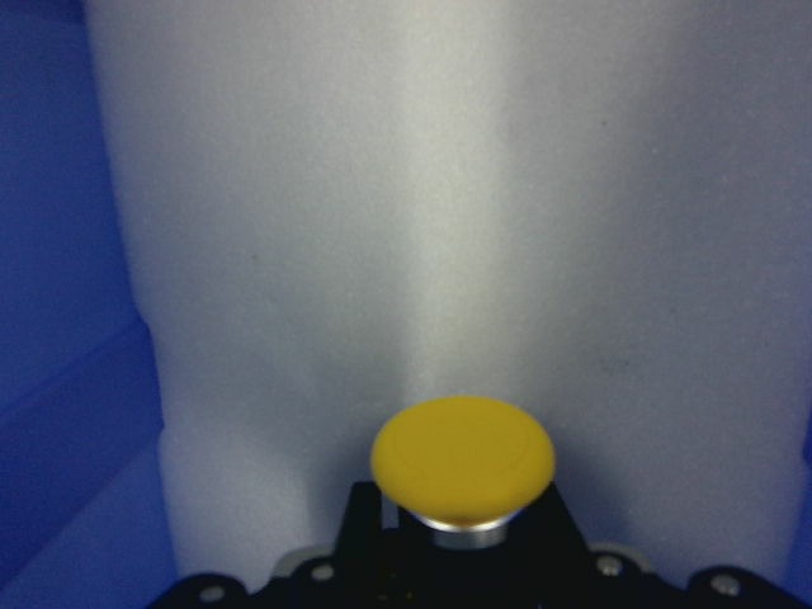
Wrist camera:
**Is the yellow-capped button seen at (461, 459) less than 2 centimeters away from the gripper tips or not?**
No.

